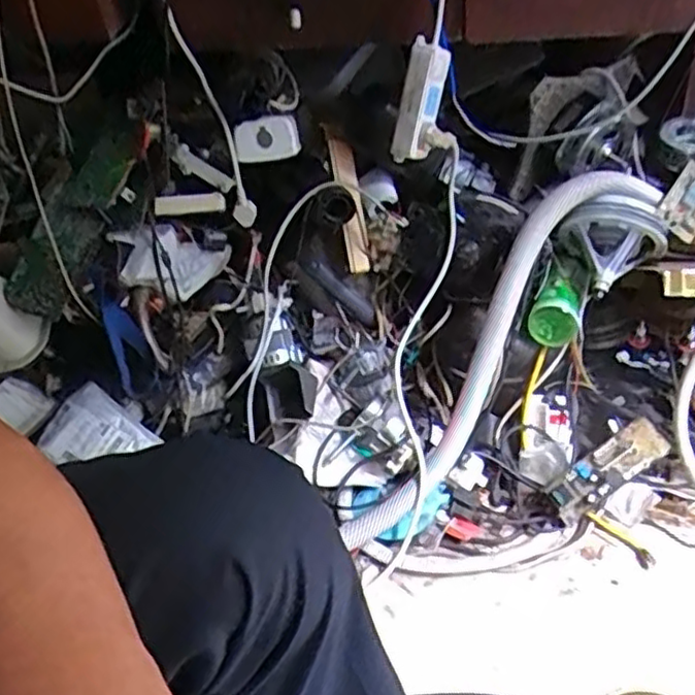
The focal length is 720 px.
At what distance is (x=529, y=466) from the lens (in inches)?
40.65

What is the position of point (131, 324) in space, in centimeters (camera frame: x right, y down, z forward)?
(-30.0, -3.2, 99.5)

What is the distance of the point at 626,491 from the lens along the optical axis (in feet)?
3.284

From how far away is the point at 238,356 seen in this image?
108.6 cm

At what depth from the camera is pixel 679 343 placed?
1.010 m

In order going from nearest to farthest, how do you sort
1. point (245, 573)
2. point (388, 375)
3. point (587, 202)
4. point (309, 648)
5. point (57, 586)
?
point (57, 586) < point (245, 573) < point (309, 648) < point (587, 202) < point (388, 375)

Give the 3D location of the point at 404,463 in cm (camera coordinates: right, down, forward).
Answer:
(8.1, 16.5, 101.7)

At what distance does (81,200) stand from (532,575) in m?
0.774

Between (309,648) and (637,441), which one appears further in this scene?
(637,441)

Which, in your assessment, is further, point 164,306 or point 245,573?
point 164,306

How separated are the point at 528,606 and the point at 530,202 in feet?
1.946

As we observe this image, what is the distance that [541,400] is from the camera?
1.066 m

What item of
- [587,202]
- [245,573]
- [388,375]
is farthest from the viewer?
[388,375]

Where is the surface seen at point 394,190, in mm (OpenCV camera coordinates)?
(72, -241, 1099)

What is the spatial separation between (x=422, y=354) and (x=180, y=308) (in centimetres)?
37.1

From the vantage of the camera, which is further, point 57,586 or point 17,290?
point 17,290

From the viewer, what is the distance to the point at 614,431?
100.0cm

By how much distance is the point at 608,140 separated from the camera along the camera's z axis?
1036mm

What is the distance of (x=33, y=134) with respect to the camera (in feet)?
3.319

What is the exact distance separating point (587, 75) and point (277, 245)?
52.0cm

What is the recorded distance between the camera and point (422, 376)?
3.689 ft

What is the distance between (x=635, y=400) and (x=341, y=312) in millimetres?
456

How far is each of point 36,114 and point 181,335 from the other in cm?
36.8
